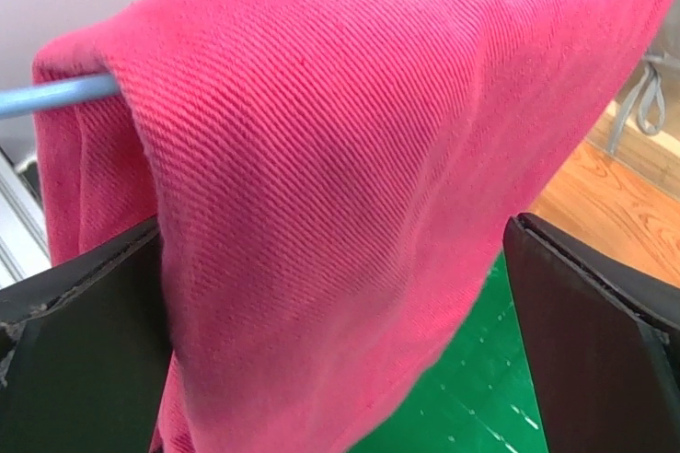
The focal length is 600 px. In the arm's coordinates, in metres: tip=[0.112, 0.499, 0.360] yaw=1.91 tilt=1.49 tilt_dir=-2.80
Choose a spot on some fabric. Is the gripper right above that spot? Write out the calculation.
Fabric: pixel (372, 83)
Going straight down, the gripper lands at: (347, 229)
Error right in the image: about 0.004 m
Error up in the image: about 0.010 m
Image right, in the arm's axes = (cos(yaw), sin(yaw)) = (cos(1.91), sin(1.91)) = (-0.333, 0.943)
Image up, in the arm's axes = (-sin(yaw), cos(yaw)) = (-0.943, -0.333)
Move = error right * image right + error up * image up = 0.004 * (-0.333, 0.943) + 0.010 * (-0.943, -0.333) = (-0.011, 0.000) m
Target = tip + move = (0.112, 0.499) + (-0.011, 0.000) = (0.101, 0.499) m
Length of the move = sqrt((-0.011)^2 + 0.000^2) = 0.011 m
Lined up (within 0.02 m)? 0.011 < 0.02, so yes
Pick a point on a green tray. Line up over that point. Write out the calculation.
Green tray: pixel (457, 445)
Going straight down, the gripper lands at: (347, 229)
Error right in the image: about 0.091 m
Error up in the image: about 0.007 m (measured in the arm's xy plane; from this camera angle, the point appears below the landing spot)
Image right, in the arm's axes = (cos(yaw), sin(yaw)) = (cos(1.91), sin(1.91)) = (-0.333, 0.943)
Image up, in the arm's axes = (-sin(yaw), cos(yaw)) = (-0.943, -0.333)
Move = error right * image right + error up * image up = 0.091 * (-0.333, 0.943) + 0.007 * (-0.943, -0.333) = (-0.037, 0.083) m
Target = tip + move = (0.112, 0.499) + (-0.037, 0.083) = (0.075, 0.582) m
Length of the move = sqrt((-0.037)^2 + 0.083^2) = 0.091 m
Lined up already (within 0.02 m)? 0.091 >= 0.02, so no
